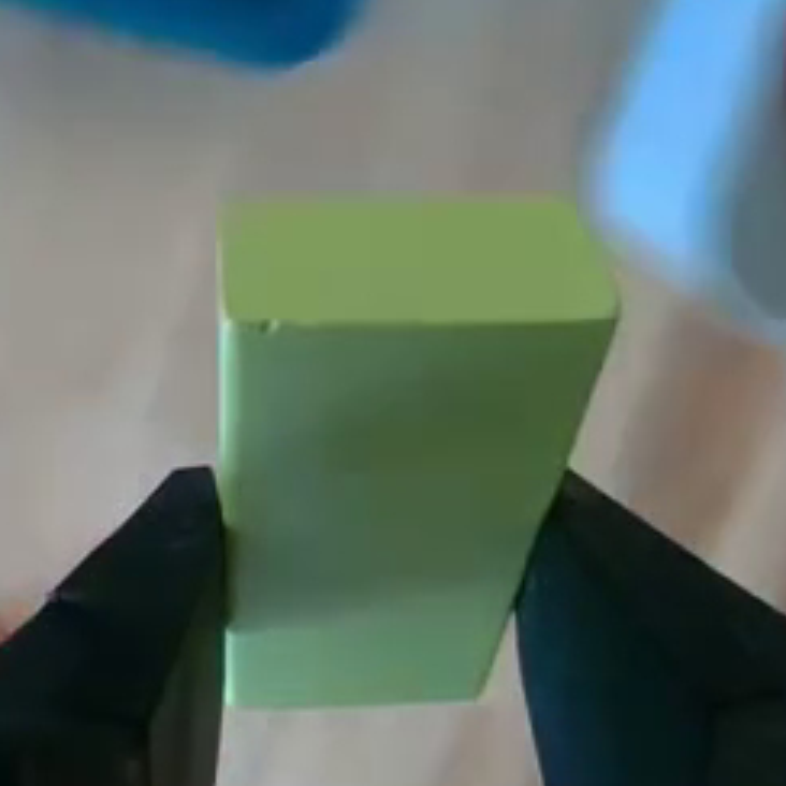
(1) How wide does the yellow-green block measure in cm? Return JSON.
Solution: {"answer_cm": 2.9}
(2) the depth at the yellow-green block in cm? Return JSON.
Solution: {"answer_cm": 7.8}
